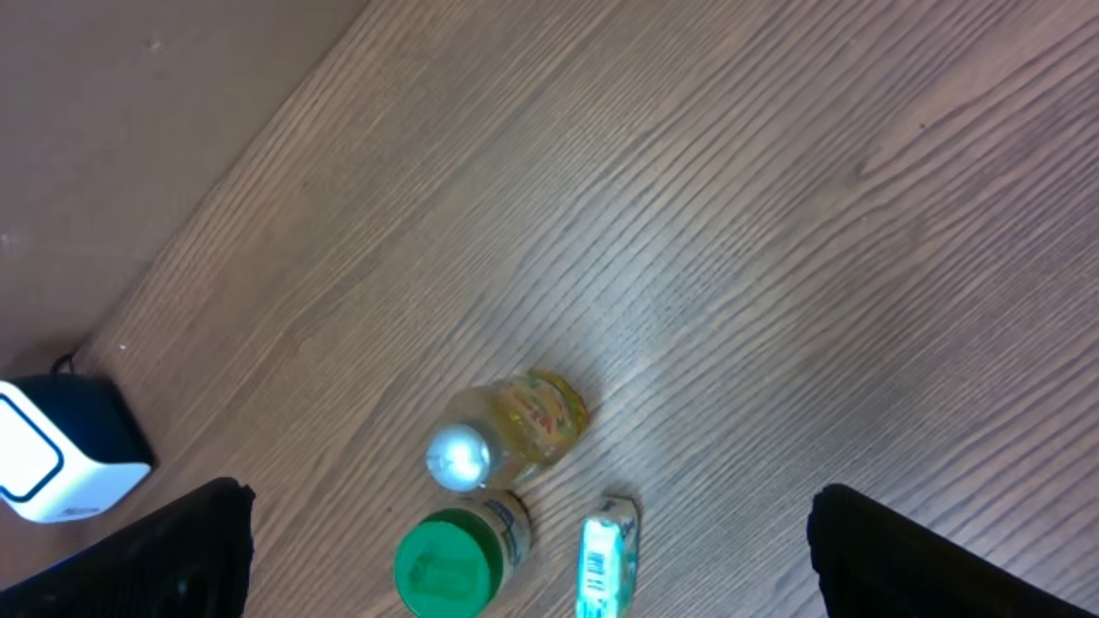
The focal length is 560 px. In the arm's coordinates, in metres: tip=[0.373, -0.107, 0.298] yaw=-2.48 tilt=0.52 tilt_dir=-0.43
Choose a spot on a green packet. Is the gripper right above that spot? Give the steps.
Green packet: pixel (608, 541)
Where the gripper would land: (657, 371)
Offset right in the image: about -0.026 m
Offset up in the image: about -0.102 m
Image right, in the arm's axes = (cos(yaw), sin(yaw)) = (cos(-2.48), sin(-2.48)) = (-0.789, -0.614)
Image up, in the arm's axes = (-sin(yaw), cos(yaw)) = (0.614, -0.789)
Move = offset right * image right + offset up * image up = -0.026 * (-0.789, -0.614) + (-0.102) * (0.614, -0.789) = (-0.042, 0.096) m
Target = tip + move = (0.373, -0.107) + (-0.042, 0.096) = (0.331, -0.011) m
Distance to move = sqrt((-0.042)^2 + 0.096^2) = 0.105 m
Lined up (within 0.02 m)? 0.105 >= 0.02, so no
